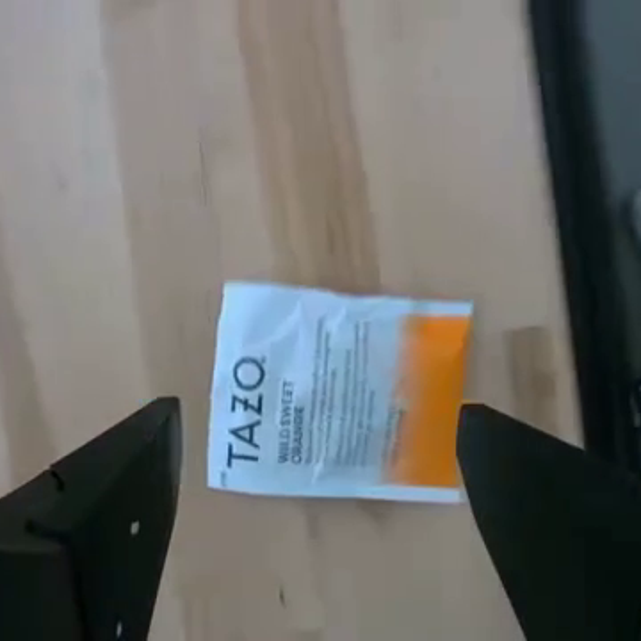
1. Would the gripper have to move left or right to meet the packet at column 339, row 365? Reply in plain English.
For alignment with the packet at column 339, row 365, the direction of travel is right.
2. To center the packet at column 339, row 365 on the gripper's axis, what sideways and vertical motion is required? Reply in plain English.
To line the gripper up with the packet at column 339, row 365 in its own frame, it should move 1.2 cm right and 2.7 cm down.
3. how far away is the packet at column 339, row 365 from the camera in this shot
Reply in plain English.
The picture puts the packet at column 339, row 365 at a depth of 20.2 cm.
